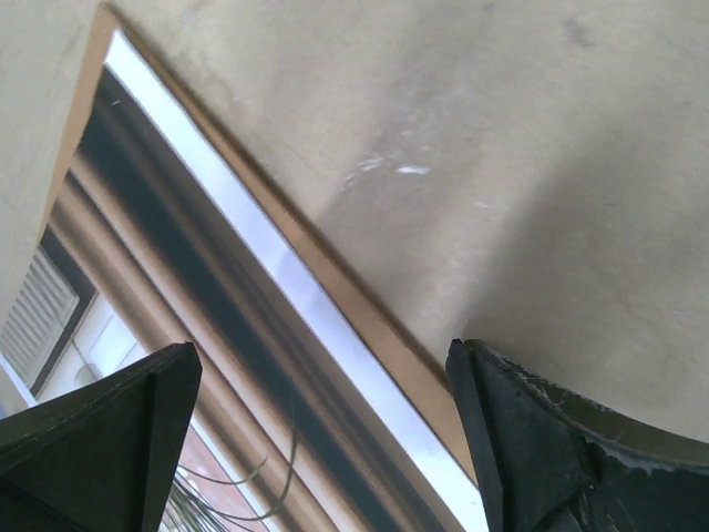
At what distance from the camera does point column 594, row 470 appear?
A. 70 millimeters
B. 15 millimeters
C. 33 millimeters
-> A.
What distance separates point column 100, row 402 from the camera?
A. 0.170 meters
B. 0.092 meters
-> B.
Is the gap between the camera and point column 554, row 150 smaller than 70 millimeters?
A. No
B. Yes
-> A.
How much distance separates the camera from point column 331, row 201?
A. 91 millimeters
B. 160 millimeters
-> B.
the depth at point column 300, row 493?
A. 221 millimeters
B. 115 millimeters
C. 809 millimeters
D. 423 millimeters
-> A.
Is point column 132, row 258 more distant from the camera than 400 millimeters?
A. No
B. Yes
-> A.
